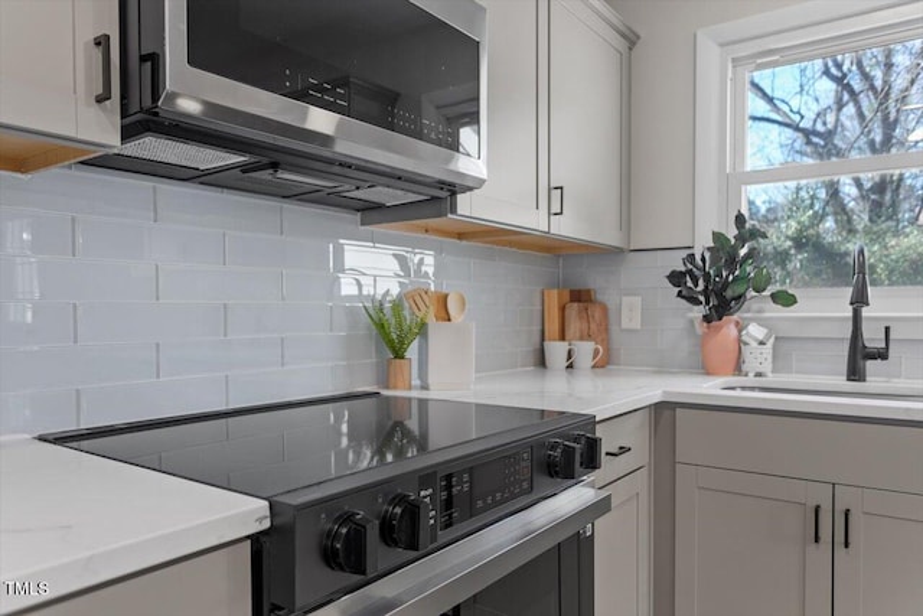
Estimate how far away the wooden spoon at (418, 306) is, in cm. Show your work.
Edges: (426, 289), (427, 321)
Actual span across the view ≈ 9.0 cm
Apparent span = sqrt((427 - 426)^2 + (321 - 289)^2) = 32 px
Focal length ≈ 660 px
Depth = focal length * actual span / apparent span = 660 * 9.0 / 32 = 185.6 cm
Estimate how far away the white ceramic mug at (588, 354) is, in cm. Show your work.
Edges: (570, 352), (604, 352)
Actual span across the view ≈ 12.8 cm
Apparent span = 604 - 570 = 34 px
Depth = focal length * actual span / apparent span = 660 * 12.8 / 34 = 248.5 cm
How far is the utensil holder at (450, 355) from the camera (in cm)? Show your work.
Edges: (446, 322), (446, 389)
Actual span across the view ≈ 18.1 cm
Apparent span = 389 - 322 = 67 px
Depth = focal length * actual span / apparent span = 660 * 18.1 / 67 = 178.3 cm
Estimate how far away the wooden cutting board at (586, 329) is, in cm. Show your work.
Edges: (595, 300), (595, 367)
Actual span across the view ≈ 26.3 cm
Apparent span = 367 - 300 = 67 px
Depth = focal length * actual span / apparent span = 660 * 26.3 / 67 = 259.1 cm
